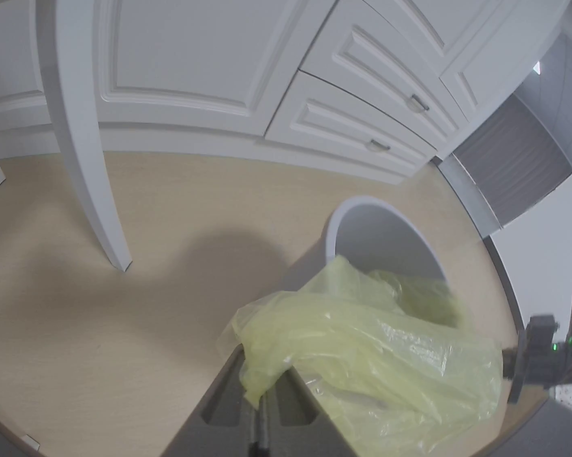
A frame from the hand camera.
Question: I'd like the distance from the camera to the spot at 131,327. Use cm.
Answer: 23.3 cm

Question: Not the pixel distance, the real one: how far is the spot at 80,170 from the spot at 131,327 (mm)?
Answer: 235 mm

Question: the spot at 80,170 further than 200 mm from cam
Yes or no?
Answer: no

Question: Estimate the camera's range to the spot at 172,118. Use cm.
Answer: 35.8 cm

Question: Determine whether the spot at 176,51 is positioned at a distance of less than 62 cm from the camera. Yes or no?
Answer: yes

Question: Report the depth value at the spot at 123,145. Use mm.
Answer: 360 mm

